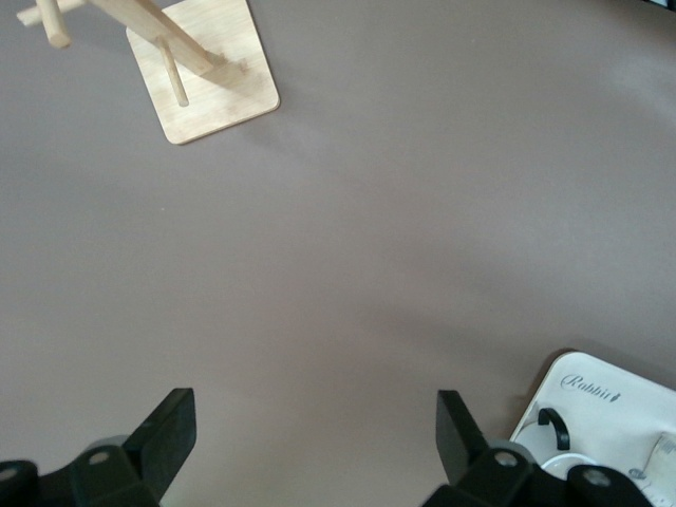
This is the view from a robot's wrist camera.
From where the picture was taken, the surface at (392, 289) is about 58 cm away.
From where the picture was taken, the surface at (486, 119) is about 54 cm away.
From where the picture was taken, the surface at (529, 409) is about 60 cm away.
